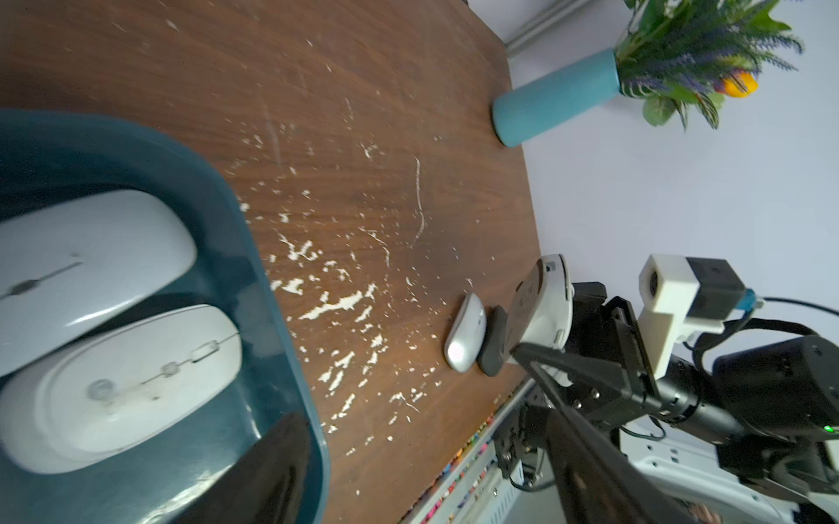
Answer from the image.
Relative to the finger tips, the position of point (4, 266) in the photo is higher.
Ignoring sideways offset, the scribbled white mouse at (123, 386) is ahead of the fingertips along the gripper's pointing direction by 4.2 cm.
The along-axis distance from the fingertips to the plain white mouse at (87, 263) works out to 6.7 cm.
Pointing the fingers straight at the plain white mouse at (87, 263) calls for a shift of 16.7 cm to the left and 2.0 cm up.
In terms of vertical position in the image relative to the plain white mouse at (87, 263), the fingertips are further down.
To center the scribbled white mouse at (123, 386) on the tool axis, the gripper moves 14.9 cm to the left and 3.2 cm down.
